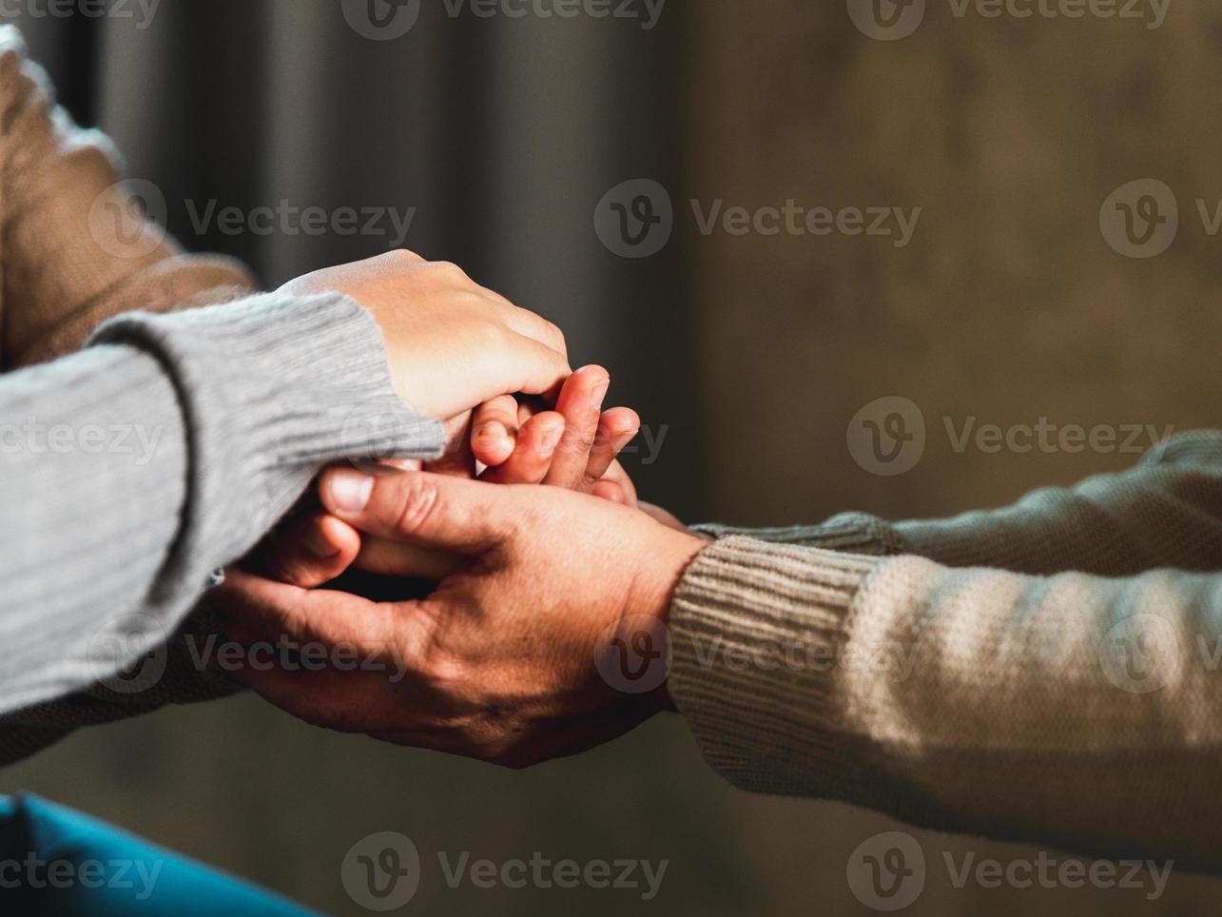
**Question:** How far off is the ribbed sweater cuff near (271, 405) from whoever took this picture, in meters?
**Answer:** approximately 0.49 meters

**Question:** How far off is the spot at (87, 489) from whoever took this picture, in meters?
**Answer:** approximately 0.44 meters

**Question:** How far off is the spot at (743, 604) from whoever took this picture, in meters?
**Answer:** approximately 0.53 meters

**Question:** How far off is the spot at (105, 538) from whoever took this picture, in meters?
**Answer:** approximately 0.44 meters

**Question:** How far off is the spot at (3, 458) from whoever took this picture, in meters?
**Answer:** approximately 0.44 meters

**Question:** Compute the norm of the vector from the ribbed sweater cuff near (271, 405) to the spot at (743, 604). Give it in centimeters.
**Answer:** approximately 17 centimeters

